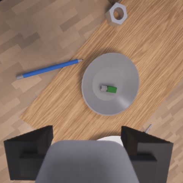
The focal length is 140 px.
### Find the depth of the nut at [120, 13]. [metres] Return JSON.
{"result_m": 0.310}

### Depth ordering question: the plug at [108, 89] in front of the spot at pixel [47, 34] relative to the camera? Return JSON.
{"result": false}

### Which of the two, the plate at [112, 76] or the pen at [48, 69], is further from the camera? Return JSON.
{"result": "plate"}

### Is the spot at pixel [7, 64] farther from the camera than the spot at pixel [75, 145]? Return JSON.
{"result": true}

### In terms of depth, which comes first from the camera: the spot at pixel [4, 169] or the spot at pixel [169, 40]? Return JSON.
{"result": "spot at pixel [4, 169]"}

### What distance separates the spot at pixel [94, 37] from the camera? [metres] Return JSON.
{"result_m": 0.310}

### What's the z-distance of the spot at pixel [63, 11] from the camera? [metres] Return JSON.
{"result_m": 0.282}

